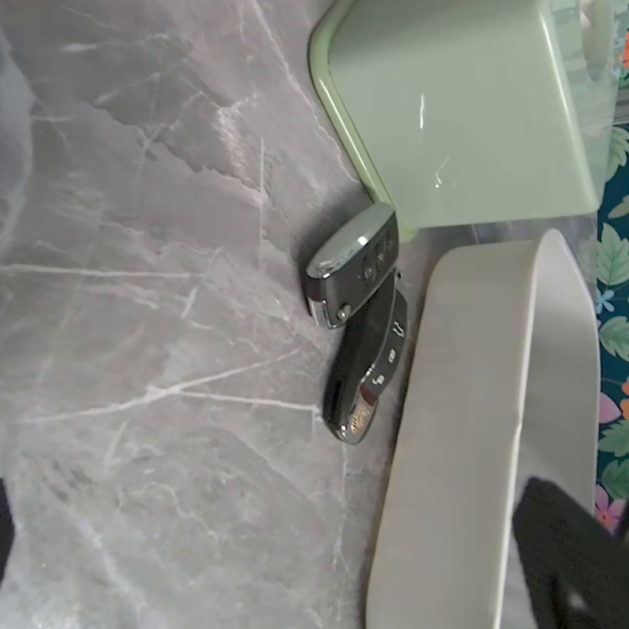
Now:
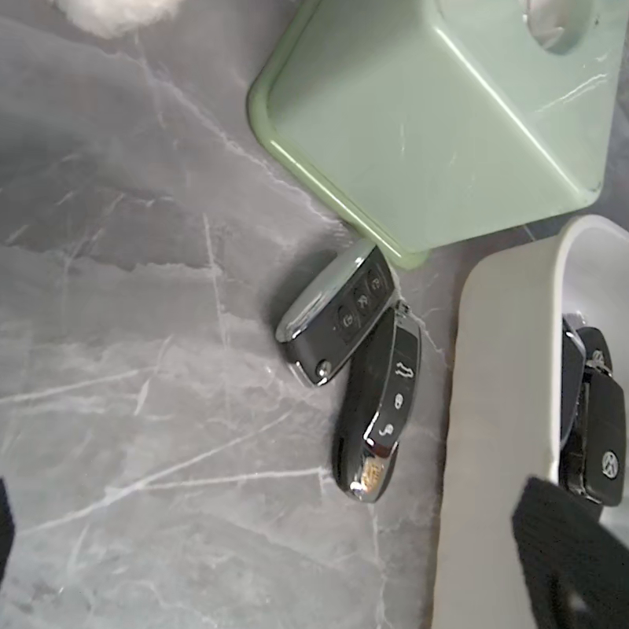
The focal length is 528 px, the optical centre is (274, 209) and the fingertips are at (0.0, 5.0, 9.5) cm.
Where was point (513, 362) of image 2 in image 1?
[483, 345]
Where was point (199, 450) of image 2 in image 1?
[227, 367]
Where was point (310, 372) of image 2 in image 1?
[330, 312]
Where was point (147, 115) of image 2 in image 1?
[231, 20]
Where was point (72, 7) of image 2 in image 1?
out of view
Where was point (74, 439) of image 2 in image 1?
[127, 328]
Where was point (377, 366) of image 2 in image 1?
[378, 321]
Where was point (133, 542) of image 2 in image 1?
[163, 445]
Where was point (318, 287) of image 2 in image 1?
[350, 234]
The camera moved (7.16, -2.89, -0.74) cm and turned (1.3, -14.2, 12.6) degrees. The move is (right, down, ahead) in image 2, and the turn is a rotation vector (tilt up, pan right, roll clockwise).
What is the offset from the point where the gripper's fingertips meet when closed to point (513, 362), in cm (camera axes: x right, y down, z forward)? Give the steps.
In image 1: (483, 345)
Lens distortion: small
Corrected for the turn = (483, 345) rotated by (-1.3, 14.2, -12.6) degrees = (688, 307)
Disparity in x = 688 - 513 = 175 px
Pixels from centre = 688 - 274 = 414 px
Depth = (focal length × move right - pixels from centre × move ahead) / disparity = (528 × 7.16 - 414 × (-0.74)) / 175 = (3780.48 - (-306.36)) / 175 = 4086.84 / 175 = 23.4 cm
Right of the camera ≈ 10.6 cm
Down from the camera ≈ 6.4 cm
Offset = (right, down, depth) - fingertips = (10.6, 6.4, 23.4) - (0.0, 5.0, 9.5) = (10.6, 1.4, 13.9) cm
Between the fingers? no
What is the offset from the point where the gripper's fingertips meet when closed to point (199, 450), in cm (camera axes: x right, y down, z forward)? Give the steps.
In image 1: (227, 367)
Lens distortion: small
Corrected for the turn = (227, 367) rotated by (-1.3, 14.2, -12.6) degrees = (396, 375)
Disparity in x = 396 - 199 = 197 px
Pixels from centre = 396 - 274 = 122 px
Depth = (focal length × move right - pixels from centre × move ahead) / disparity = (528 × 7.16 - 122 × (-0.74)) / 197 = (3780.48 - (-90.28)) / 197 = 3870.76 / 197 = 19.6 cm
Right of the camera ≈ -2.8 cm
Down from the camera ≈ 8.4 cm
Offset = (right, down, depth) - fingertips = (-2.8, 8.4, 19.6) - (0.0, 5.0, 9.5) = (-2.8, 3.4, 10.1) cm
Between the fingers? no
